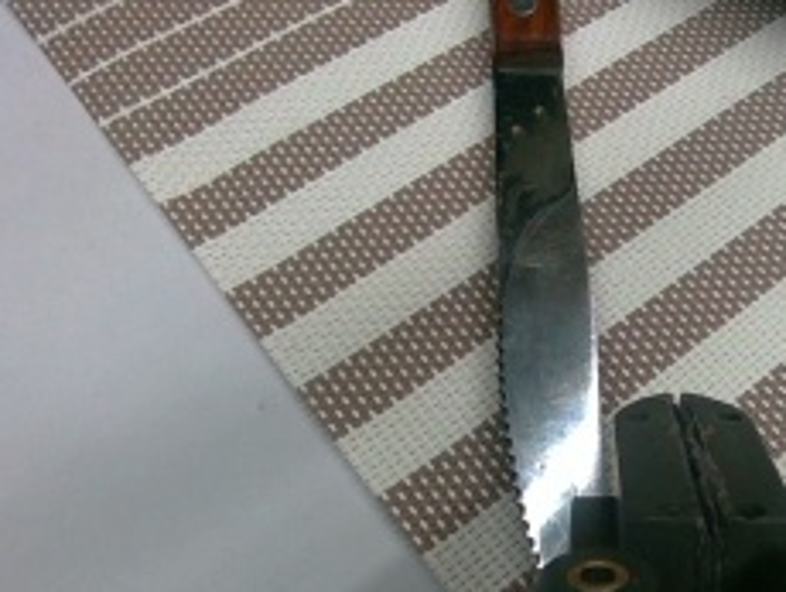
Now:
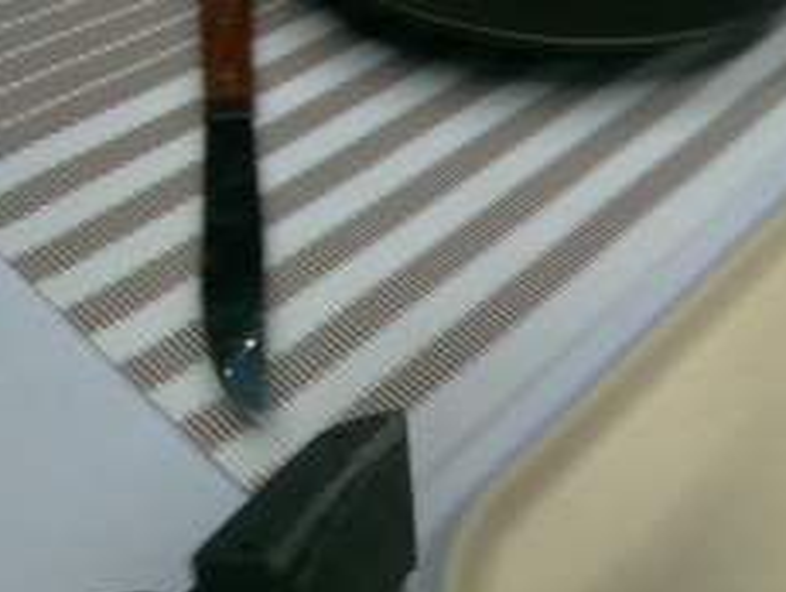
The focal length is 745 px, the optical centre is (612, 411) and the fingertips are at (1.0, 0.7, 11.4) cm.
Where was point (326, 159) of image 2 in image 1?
[669, 149]
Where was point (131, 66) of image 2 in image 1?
out of view
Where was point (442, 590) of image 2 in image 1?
out of view
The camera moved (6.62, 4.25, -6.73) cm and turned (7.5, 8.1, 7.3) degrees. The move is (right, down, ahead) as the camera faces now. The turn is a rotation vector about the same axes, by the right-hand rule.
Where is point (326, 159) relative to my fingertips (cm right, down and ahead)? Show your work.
In image 1: (669, 149)
Lens distortion: small
Corrected for the turn = (669, 149) rotated by (-7.5, -8.1, -7.3) degrees = (537, 256)
Disparity in x = 537 - 326 = 211 px
Pixels from centre = 537 - 612 = -75 px
Depth = (focal length × move right - pixels from centre × move ahead) / disparity = (745 × 6.62 - (-75) × (-6.73)) / 211 = (4931.9 - 504.75) / 211 = 4427.15 / 211 = 21.0 cm
Right of the camera = (x - centre x) × depth / focal length = (326 - 612) × 21.0 / 745 = -8.1 cm
Down from the camera = (y - centre y) × depth / focal length = (159 - 411) × 21.0 / 745 = -7.1 cm
From the fingertips = (right, down, depth) - fingertips = (-8.1, -7.1, 21.0) - (1.0, 0.7, 11.4) = (-9.1, -7.8, 9.6) cm
Would closing now pinch that exact spot? no
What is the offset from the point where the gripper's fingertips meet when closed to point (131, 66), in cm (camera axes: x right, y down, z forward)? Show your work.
In image 1: out of view, so can't triangulate
Depth by eye ≈ 22.1 cm
Right of the camera = (x - centre x) × depth / focal length = (131 - 612) × 22.1 / 745 = -14.3 cm
Down from the camera = (y - centre y) × depth / focal length = (66 - 411) × 22.1 / 745 = -10.2 cm
From the fingertips = (right, down, depth) - fingertips = (-14.3, -10.2, 22.1) - (1.0, 0.7, 11.4) = (-15.3, -10.9, 10.7) cm
Would closing now pinch that exact spot? no
